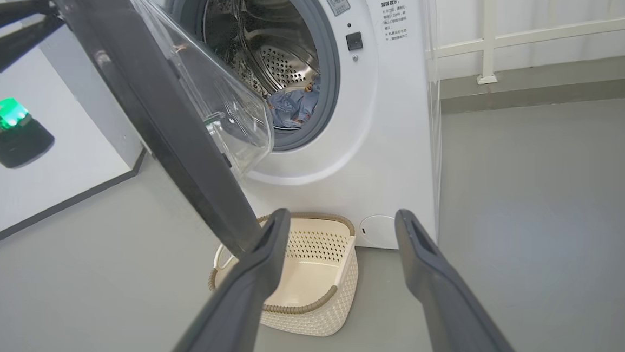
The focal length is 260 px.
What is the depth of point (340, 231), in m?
0.553
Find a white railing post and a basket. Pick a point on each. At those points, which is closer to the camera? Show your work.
White railing post: at (486, 78), depth ≈ 99.5 cm
Basket: at (306, 308), depth ≈ 38.2 cm
Compare the depths: 38.2 < 99.5
Answer: basket
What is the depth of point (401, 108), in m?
0.392
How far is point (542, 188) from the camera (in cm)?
63.3
